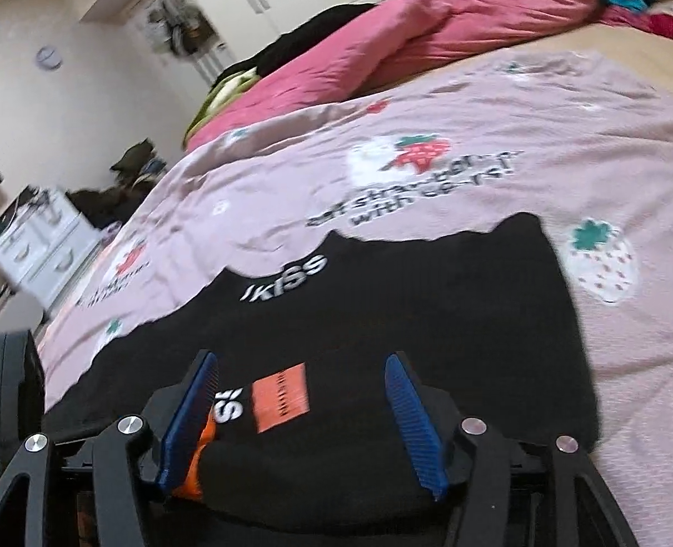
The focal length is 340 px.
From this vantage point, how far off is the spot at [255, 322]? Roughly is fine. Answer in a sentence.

Along the camera's viewing axis, the spot at [255, 322] is 30 cm out.

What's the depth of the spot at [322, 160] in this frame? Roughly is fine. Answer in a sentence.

The z-distance from the camera to the spot at [322, 160] is 52 cm.

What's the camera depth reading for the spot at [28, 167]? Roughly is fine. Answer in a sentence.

The spot at [28, 167] appears at a camera distance of 137 cm.

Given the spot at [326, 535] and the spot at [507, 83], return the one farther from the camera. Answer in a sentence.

Of the spot at [326, 535] and the spot at [507, 83], the more distant from the viewpoint is the spot at [507, 83].

